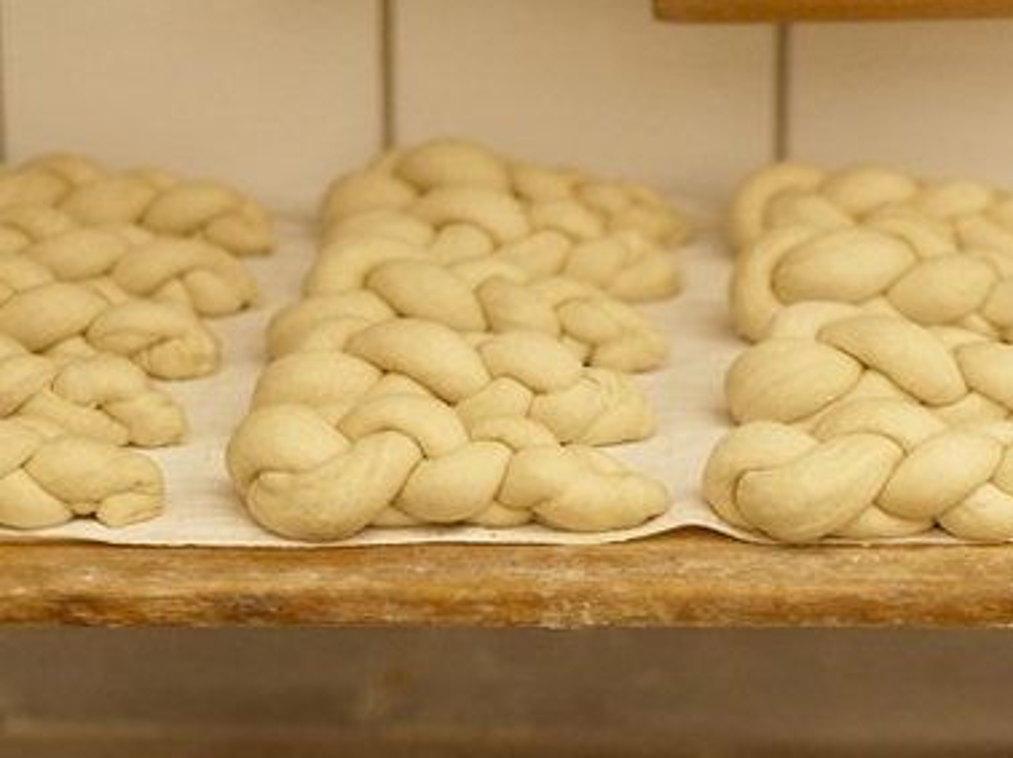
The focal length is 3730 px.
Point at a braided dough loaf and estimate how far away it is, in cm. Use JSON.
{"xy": [438, 437], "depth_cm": 125.8}
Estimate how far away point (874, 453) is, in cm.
124.1
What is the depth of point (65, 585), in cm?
122.0
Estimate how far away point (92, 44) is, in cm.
158.3
